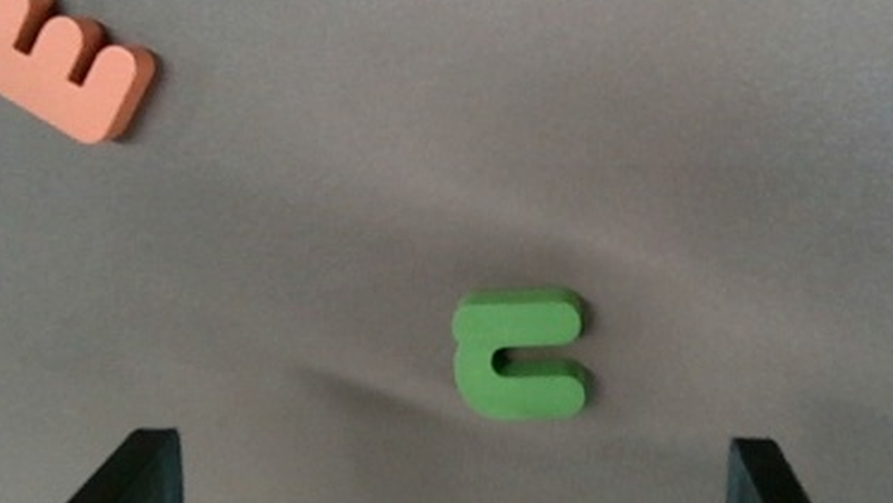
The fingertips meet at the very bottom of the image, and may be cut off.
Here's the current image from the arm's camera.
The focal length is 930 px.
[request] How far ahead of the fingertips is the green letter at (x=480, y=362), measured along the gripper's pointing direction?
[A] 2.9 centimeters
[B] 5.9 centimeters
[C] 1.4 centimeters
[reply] [C]
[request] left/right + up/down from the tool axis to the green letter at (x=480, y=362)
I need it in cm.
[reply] Right: 0.4 centimeters and up: 1.7 centimeters
